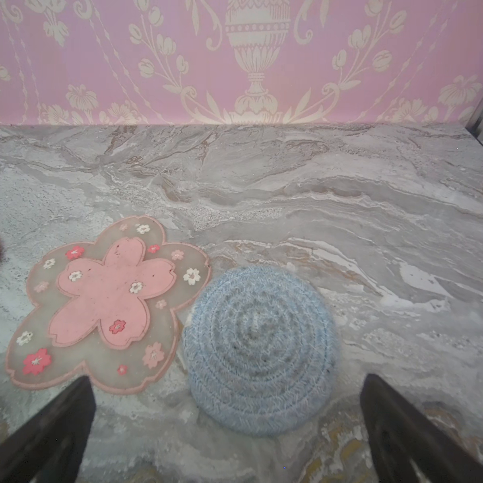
**Would moving the gripper 8 cm in its pointing direction leave it still before the pink flower coaster at x=108, y=289?**
yes

**Tell me if the pink flower coaster at x=108, y=289 is further right than the fingers.**
no

**For alignment with the grey-blue coaster at x=259, y=336, is a left correction of the hand required?**
no

**if the hand moves 5 cm straight ahead, does it still fall short of the grey-blue coaster at x=259, y=336**
yes

